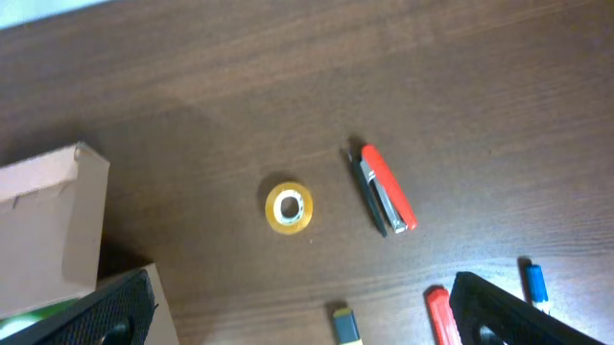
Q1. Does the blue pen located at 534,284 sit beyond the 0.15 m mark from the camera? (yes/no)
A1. Yes.

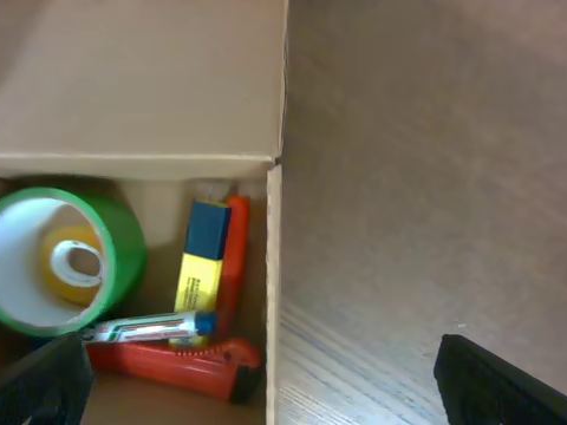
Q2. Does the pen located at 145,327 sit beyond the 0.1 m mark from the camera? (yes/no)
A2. Yes.

